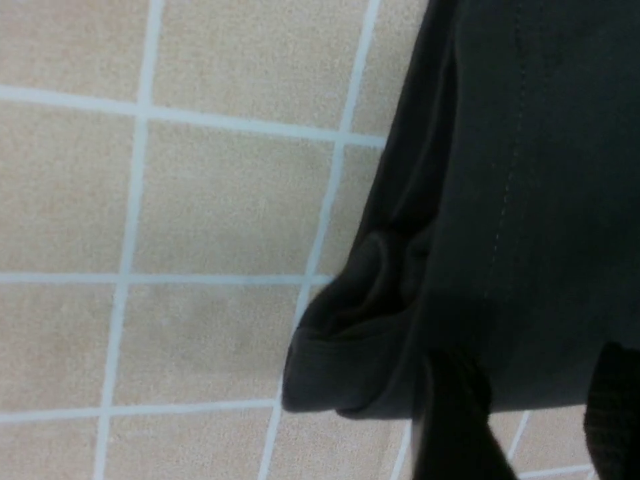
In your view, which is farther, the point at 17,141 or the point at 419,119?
the point at 419,119

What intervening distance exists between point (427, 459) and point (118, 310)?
0.089 meters

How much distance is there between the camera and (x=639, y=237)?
158mm

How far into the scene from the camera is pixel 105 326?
5.63 inches

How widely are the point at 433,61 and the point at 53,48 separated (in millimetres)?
81

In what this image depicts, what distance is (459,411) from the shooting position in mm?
92

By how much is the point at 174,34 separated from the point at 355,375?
8.7 cm

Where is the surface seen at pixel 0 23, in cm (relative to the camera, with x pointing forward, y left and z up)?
(11.1, 5.9, 4.0)

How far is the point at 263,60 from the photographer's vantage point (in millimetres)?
132

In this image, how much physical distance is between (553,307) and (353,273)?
1.98 inches

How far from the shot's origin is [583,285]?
15.4 centimetres

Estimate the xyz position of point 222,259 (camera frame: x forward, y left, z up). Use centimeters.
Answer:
(14.7, 2.4, -0.5)

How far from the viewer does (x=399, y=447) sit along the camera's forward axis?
0.198m

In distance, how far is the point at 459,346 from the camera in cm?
14.2

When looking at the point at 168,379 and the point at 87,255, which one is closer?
the point at 87,255

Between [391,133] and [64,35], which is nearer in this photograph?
[64,35]

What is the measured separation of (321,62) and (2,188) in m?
0.073

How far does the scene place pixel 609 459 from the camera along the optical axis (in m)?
0.117

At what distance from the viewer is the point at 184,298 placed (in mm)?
148

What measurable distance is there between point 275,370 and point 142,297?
0.145ft

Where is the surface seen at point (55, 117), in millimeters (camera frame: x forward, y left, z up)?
(121, 54, 25)
